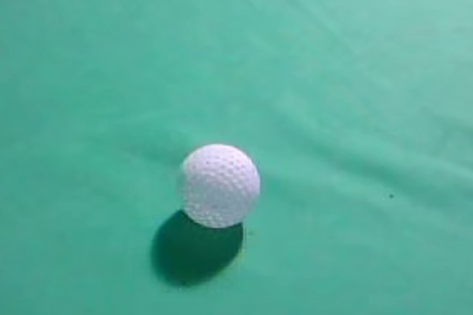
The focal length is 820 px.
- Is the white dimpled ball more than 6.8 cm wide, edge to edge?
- no
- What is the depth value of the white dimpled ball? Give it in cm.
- about 36.8 cm
